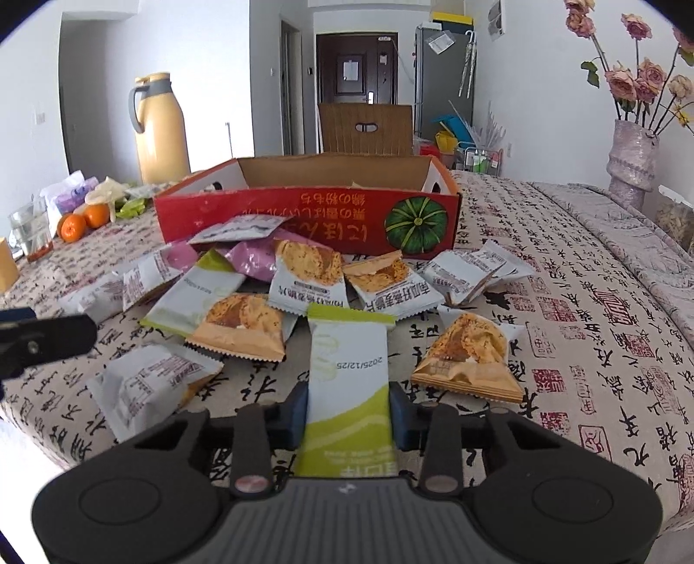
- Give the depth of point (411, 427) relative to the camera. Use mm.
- 94 mm.
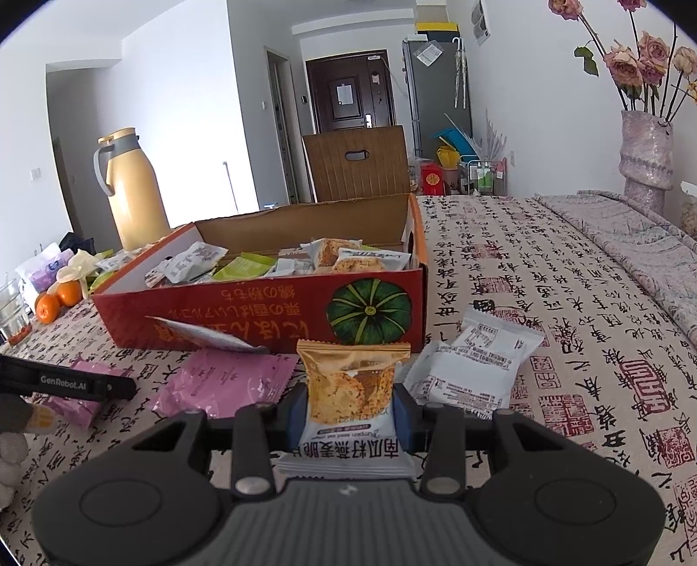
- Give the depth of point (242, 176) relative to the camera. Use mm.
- 2601 mm.
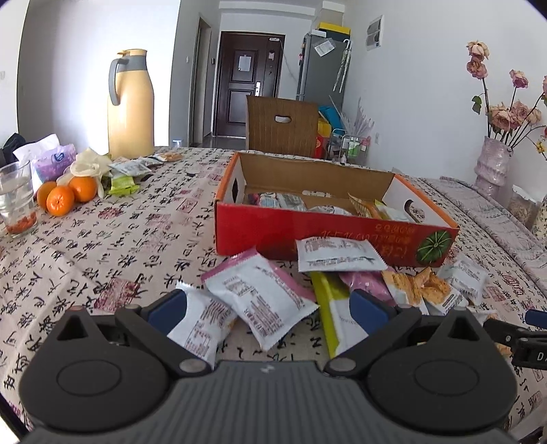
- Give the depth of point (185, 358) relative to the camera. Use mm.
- 62 mm.
